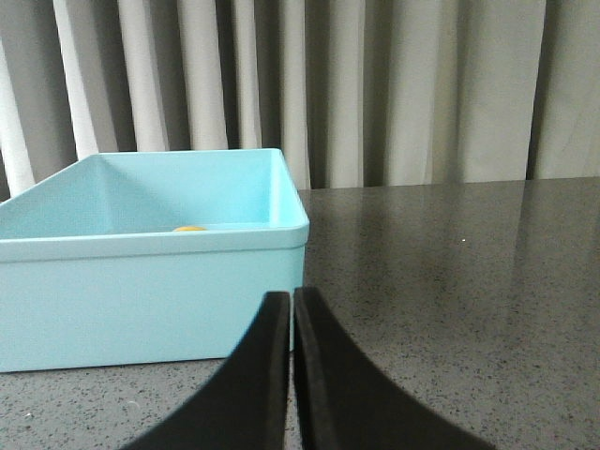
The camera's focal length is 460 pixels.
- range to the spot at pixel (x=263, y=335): 91 millimeters
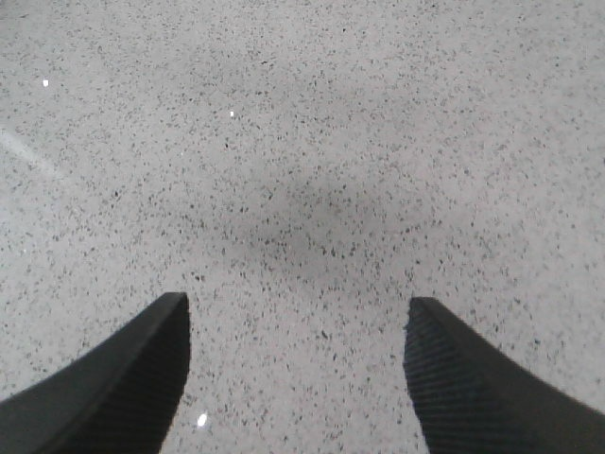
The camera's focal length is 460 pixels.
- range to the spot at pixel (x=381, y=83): 326 millimeters
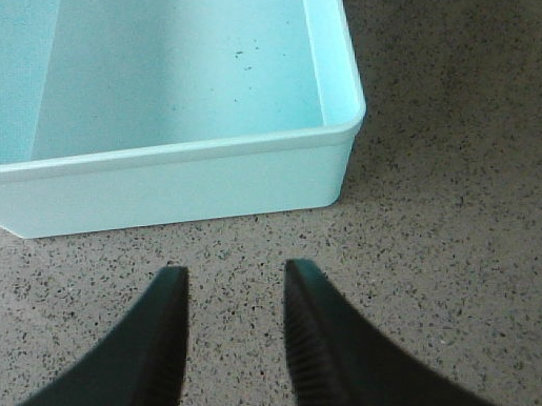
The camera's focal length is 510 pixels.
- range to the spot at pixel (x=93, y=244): 336 millimeters
